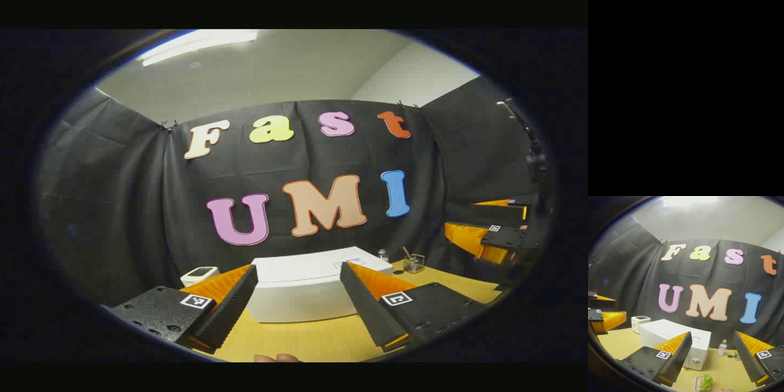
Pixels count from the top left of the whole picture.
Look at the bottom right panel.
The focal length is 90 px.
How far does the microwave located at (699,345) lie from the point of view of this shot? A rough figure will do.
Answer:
about 37 centimetres
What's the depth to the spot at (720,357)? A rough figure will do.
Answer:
about 51 centimetres
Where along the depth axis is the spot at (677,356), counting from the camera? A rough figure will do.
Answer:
about 8 centimetres
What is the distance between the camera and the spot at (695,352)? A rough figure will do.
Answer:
about 33 centimetres
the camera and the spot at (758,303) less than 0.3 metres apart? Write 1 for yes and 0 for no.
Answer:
0
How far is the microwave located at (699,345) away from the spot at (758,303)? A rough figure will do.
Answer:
about 69 centimetres
